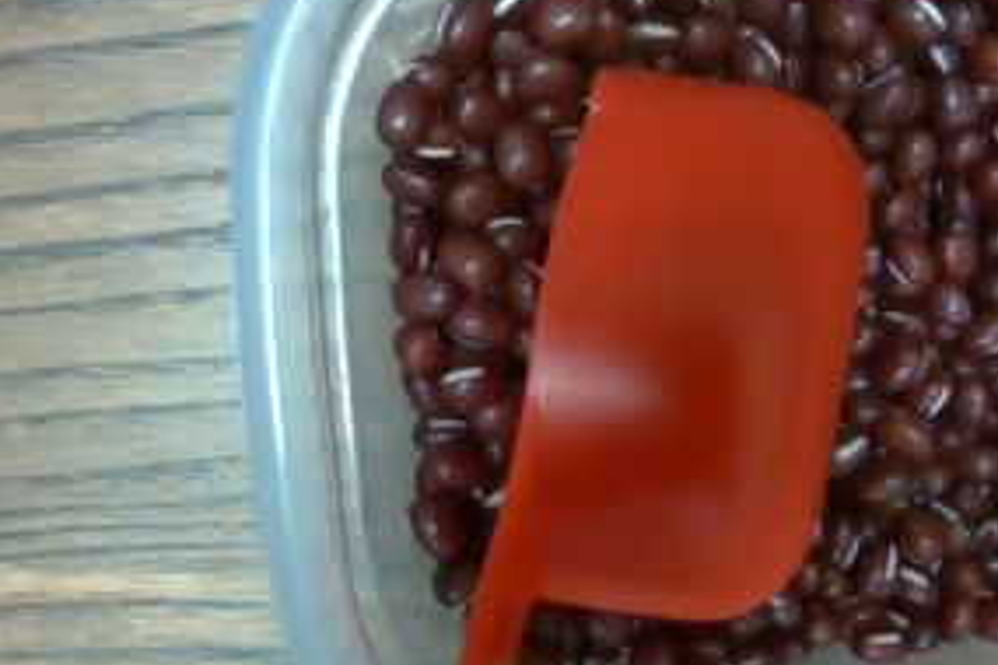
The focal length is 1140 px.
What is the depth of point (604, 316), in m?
0.120
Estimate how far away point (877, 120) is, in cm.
14.7
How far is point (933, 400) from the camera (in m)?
0.155
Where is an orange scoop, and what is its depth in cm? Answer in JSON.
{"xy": [698, 292], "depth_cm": 12.1}
